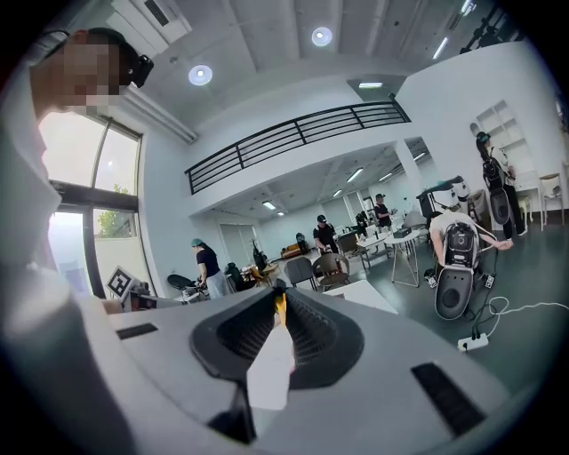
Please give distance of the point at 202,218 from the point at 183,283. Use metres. approximately 1.94 metres
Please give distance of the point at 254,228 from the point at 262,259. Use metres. approximately 1.45 metres
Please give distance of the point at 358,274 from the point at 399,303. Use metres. approximately 1.37 metres
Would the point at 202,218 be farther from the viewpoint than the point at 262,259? no
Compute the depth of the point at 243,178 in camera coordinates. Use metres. approximately 2.75 metres
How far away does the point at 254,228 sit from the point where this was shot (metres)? approximately 5.95 metres
